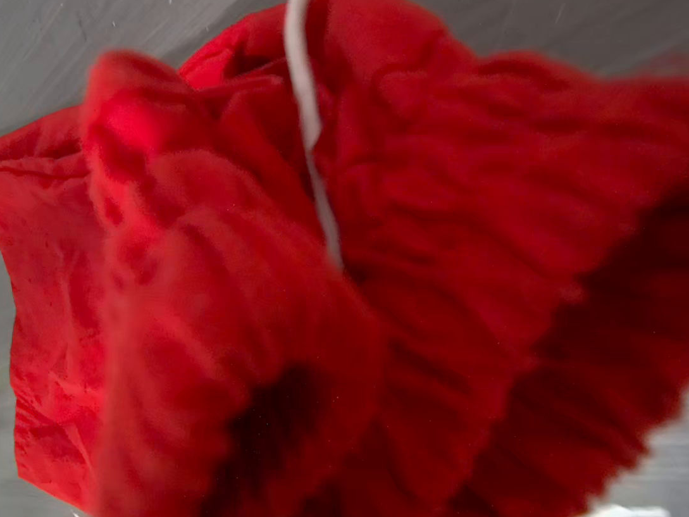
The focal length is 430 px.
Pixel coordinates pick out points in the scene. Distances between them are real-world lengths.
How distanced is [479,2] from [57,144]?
0.988ft

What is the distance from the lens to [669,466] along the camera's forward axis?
0.555 feet

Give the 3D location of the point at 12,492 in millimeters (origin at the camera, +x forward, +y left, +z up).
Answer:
(502, 451, -298)

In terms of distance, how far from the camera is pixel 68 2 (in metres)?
0.28

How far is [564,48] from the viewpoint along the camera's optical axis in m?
0.16

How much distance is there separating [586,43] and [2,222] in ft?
1.43

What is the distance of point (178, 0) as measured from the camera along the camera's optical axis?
0.23m

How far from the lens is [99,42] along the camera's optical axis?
0.27m

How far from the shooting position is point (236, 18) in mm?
220

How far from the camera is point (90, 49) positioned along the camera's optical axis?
10.91 inches

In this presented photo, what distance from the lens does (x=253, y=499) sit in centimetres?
7.4

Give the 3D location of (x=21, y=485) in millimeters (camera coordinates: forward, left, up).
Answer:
(481, 419, -276)

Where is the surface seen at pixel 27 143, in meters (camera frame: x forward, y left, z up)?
(0.322, 0.262, 0.089)

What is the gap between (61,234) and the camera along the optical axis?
0.31 metres
